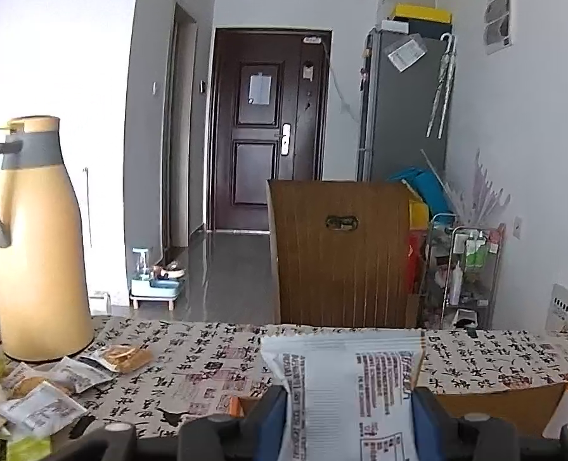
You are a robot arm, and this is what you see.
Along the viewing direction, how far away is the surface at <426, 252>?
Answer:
2.448 metres.
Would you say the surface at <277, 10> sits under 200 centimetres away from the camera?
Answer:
No.
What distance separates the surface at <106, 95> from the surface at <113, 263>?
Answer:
1.011 metres.
